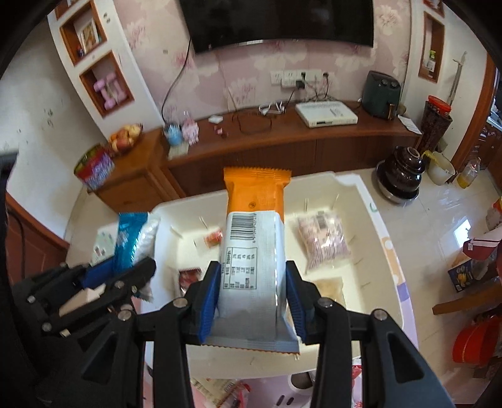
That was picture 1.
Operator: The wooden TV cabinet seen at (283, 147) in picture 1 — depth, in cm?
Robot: 94.0 centimeters
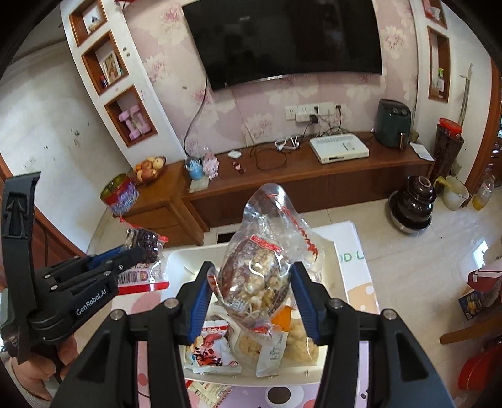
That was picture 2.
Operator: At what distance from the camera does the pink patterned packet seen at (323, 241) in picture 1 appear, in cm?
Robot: 25.1 centimeters
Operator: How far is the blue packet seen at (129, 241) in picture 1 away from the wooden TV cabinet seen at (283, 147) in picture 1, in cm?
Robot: 92.8 centimeters
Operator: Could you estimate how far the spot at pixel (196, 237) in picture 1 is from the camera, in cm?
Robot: 32.7 centimeters
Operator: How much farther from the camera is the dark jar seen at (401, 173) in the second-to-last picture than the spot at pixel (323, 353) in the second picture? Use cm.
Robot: 60.1 centimeters
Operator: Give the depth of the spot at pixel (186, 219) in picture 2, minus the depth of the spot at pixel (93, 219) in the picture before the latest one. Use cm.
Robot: -22.6 centimeters
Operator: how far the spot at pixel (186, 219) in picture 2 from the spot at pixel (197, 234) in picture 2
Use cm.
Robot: 16.6 centimeters
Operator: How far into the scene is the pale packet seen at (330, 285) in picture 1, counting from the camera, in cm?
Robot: 23.1 centimeters
